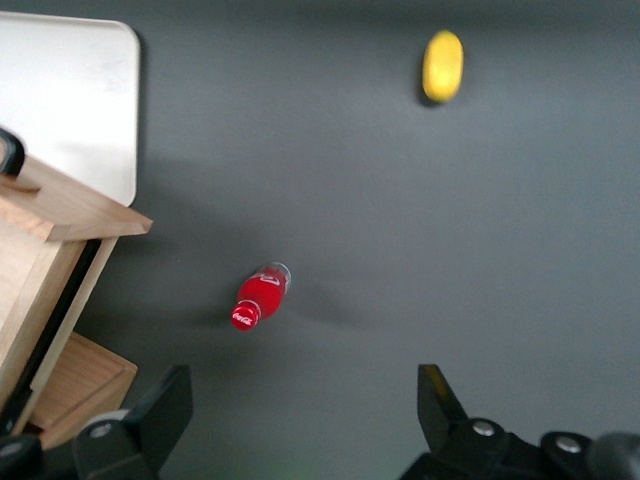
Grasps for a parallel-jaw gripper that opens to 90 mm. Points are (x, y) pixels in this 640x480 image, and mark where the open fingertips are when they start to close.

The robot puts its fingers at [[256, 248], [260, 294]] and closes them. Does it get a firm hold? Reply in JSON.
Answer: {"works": false, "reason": "misses"}

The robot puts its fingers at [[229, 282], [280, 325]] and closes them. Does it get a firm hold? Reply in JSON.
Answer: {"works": true}

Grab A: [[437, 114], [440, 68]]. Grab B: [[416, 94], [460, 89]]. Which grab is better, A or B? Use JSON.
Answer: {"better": "B", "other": "finger_hits_object"}

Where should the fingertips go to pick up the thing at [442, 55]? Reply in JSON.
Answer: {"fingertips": [[414, 69], [463, 69]]}

